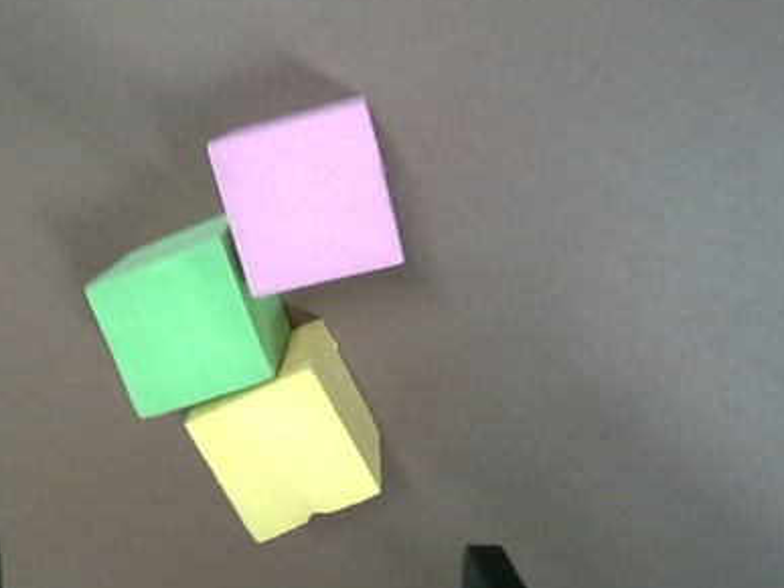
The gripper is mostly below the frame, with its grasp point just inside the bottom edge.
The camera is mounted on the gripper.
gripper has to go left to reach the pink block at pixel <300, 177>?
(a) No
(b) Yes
a
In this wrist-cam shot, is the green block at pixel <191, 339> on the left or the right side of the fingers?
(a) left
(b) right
a
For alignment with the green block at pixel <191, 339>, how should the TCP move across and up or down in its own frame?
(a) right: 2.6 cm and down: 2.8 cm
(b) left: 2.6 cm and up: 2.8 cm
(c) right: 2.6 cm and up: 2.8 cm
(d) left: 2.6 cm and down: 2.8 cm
b
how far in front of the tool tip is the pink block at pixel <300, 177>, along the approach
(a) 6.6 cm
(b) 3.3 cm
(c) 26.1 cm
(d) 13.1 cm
d
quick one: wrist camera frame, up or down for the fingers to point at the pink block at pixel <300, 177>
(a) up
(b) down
a
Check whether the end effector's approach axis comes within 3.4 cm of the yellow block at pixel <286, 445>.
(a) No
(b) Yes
b
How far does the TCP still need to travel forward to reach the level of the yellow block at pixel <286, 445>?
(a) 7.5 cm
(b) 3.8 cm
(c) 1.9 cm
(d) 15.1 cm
d
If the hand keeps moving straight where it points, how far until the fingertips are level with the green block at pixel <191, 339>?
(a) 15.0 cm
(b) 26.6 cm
a
